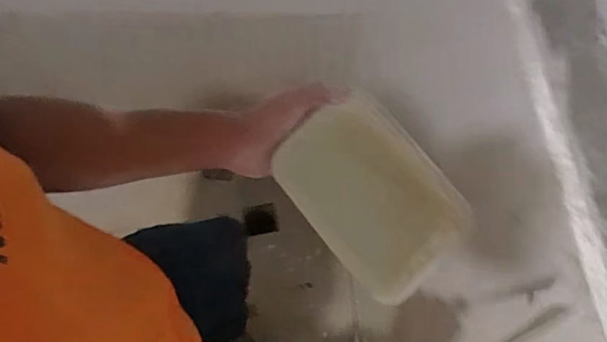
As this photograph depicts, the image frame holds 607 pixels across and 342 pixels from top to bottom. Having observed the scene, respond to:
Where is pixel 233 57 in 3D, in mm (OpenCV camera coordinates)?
(-171, -276, 1158)

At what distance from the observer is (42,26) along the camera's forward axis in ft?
3.89

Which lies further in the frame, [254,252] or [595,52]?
[254,252]

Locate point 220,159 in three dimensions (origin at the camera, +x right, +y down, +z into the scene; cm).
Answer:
(-8.0, -1.2, 46.5)

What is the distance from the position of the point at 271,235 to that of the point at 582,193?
3.820ft

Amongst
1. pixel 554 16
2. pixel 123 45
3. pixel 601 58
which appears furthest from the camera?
pixel 123 45

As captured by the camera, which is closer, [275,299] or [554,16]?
[554,16]

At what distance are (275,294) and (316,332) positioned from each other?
6.50 inches

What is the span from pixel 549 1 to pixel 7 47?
1.26m

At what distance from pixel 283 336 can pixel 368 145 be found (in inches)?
41.77

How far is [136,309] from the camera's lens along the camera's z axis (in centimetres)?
42.9

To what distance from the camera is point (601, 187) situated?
373 millimetres

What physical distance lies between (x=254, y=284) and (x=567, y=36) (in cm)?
120.0

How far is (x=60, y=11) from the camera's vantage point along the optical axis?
1.16 meters

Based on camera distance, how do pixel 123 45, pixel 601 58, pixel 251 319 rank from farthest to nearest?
1. pixel 251 319
2. pixel 123 45
3. pixel 601 58

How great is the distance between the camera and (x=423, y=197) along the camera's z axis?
1.514 ft

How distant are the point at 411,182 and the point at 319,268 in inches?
40.04

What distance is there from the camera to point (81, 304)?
347 mm

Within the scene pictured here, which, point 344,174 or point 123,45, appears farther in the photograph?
point 123,45

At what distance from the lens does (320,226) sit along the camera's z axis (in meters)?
0.45

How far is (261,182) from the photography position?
1517 millimetres

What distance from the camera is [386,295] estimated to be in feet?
1.40

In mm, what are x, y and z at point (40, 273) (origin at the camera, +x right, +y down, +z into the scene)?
(-170, 66, 309)
